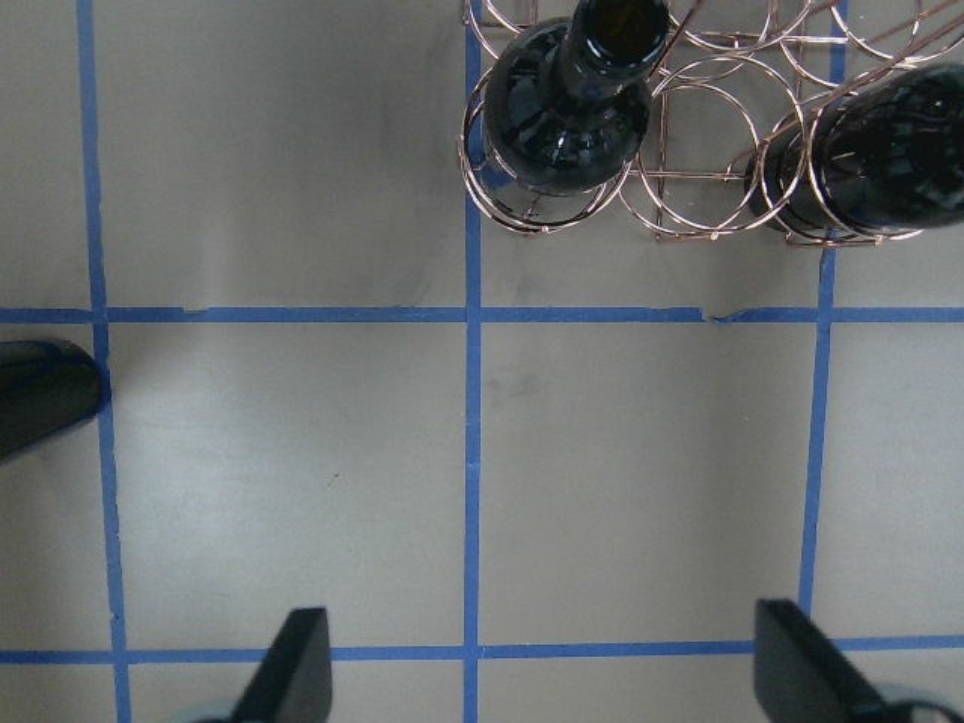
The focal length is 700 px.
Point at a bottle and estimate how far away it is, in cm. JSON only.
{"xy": [567, 94], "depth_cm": 25.2}
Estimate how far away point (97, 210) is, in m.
0.447
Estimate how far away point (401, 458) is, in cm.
47.4
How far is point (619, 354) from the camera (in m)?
0.470
